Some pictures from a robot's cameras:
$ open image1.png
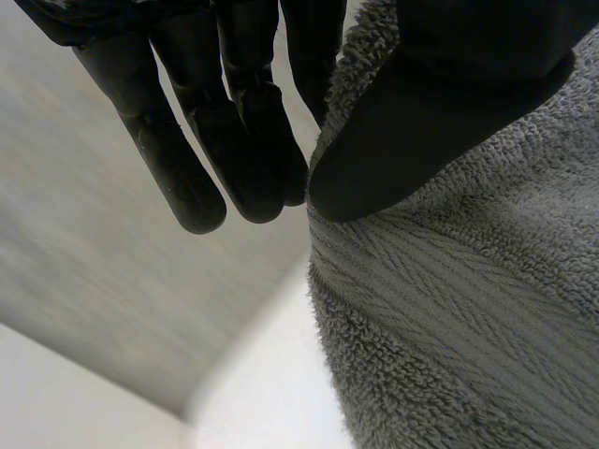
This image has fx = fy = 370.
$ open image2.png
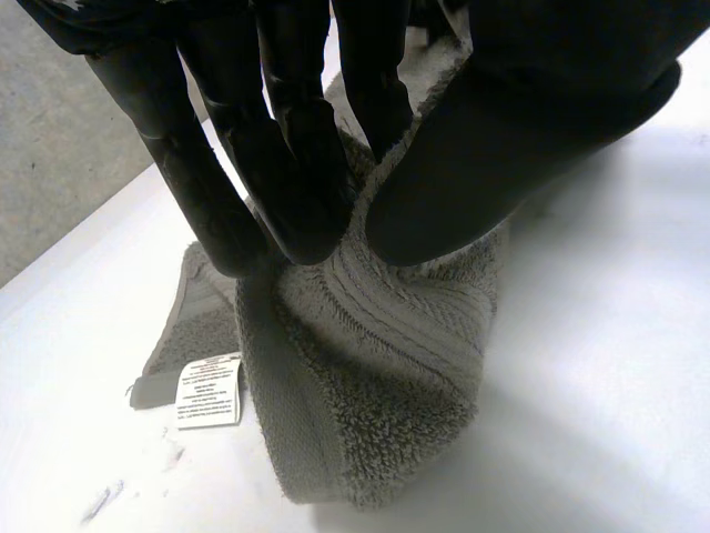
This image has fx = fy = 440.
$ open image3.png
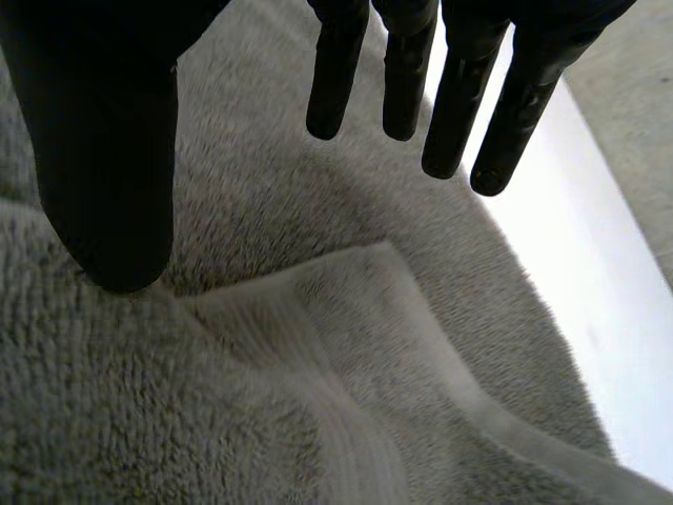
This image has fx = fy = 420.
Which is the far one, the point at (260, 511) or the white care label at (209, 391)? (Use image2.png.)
Of the pair the point at (260, 511) and the white care label at (209, 391), the one farther out is the white care label at (209, 391).
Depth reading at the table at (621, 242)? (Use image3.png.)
The depth at the table at (621, 242) is 0.469 metres.
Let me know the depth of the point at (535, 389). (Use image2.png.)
The point at (535, 389) lies at roughly 0.169 metres from the camera.
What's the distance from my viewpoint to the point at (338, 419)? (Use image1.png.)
Relative to the camera, the point at (338, 419) sits at a depth of 0.363 metres.
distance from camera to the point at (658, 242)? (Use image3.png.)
The distance from the camera to the point at (658, 242) is 0.511 metres.
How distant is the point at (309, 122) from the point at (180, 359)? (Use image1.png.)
The straight-line distance between the point at (180, 359) and the point at (309, 122) is 0.429 metres.
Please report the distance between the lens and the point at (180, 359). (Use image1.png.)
Relative to the camera, the point at (180, 359) sits at a depth of 0.579 metres.
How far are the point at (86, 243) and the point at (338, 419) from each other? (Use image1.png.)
Measured point to point, the point at (86, 243) and the point at (338, 419) are 0.406 metres apart.
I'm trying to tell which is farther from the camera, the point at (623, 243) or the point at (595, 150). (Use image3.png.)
Between the point at (623, 243) and the point at (595, 150), the more distant from the lens is the point at (595, 150).
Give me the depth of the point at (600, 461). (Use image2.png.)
The point at (600, 461) lies at roughly 0.145 metres from the camera.
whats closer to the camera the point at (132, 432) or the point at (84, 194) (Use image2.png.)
The point at (132, 432) and the point at (84, 194) differ in depth, and the closer of them is the point at (132, 432).
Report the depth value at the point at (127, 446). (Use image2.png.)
The z-distance from the camera to the point at (127, 446) is 0.254 metres.
